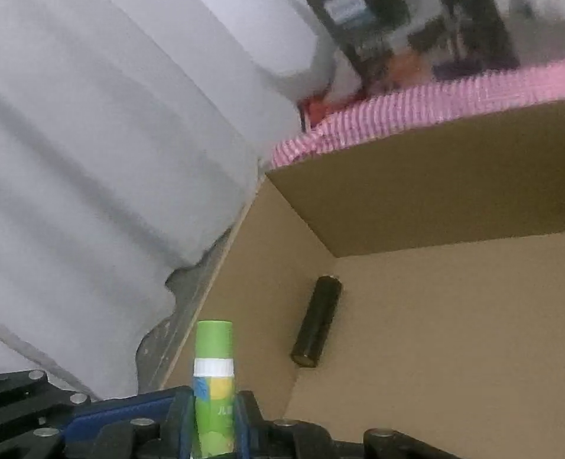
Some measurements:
camera depth of the spot at pixel (x=167, y=237) - 136.1 centimetres
closer: the spot at pixel (x=308, y=138) or the spot at pixel (x=0, y=293) - the spot at pixel (x=308, y=138)
direct distance the spot at pixel (x=187, y=286)–the spot at pixel (x=395, y=306) - 115.0 centimetres
the spot at pixel (x=187, y=286) depth from viewpoint - 140.6 centimetres
the spot at pixel (x=395, y=306) camera range - 33.5 centimetres
camera depth of the spot at pixel (x=537, y=449) - 20.2 centimetres
